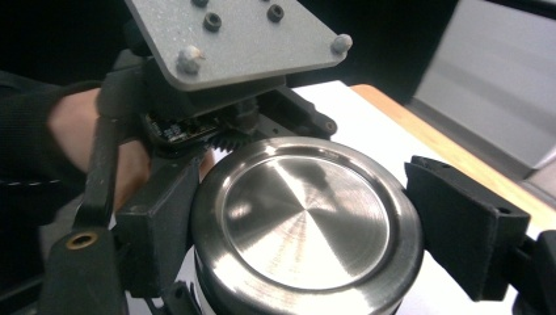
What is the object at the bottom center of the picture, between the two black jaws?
It is a round, shiny silver metal object that looks like a container's lid.
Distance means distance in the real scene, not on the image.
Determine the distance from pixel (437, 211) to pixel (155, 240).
Approximately 7.5 cm.
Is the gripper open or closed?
The gripper is open, with its jaws spread apart on either side of a round metal object.
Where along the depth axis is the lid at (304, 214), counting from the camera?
8.0 cm, roughly.
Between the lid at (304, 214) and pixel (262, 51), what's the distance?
Looks like 4.7 cm.
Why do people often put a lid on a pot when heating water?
A lid keeps heat and steam in, so the water boils faster.
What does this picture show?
A hand-held black gripper has its jaws on either side of a round, shiny metal object over a white surface, with part of a person's hand or wrist visible on the left.
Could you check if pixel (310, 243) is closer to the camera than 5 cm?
no
